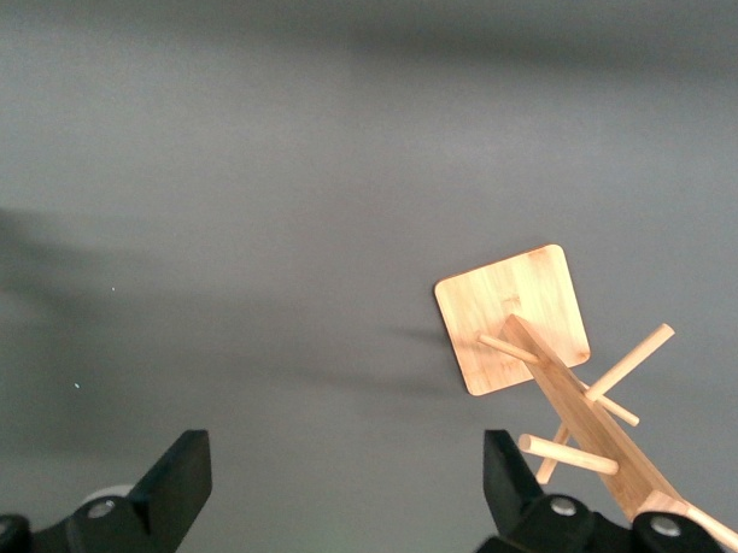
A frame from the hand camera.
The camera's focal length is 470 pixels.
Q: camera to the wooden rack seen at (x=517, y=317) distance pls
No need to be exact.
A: 56 centimetres
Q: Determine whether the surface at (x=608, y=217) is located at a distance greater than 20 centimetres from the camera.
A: yes
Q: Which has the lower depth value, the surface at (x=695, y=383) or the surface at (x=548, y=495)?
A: the surface at (x=548, y=495)
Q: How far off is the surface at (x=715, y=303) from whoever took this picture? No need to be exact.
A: 57 centimetres
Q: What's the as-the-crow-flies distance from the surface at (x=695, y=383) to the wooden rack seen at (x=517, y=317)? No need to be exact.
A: 26 centimetres
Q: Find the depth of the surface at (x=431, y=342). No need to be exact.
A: 59 centimetres
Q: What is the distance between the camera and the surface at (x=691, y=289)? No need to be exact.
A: 57 centimetres
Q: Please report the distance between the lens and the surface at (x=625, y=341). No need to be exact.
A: 58 centimetres
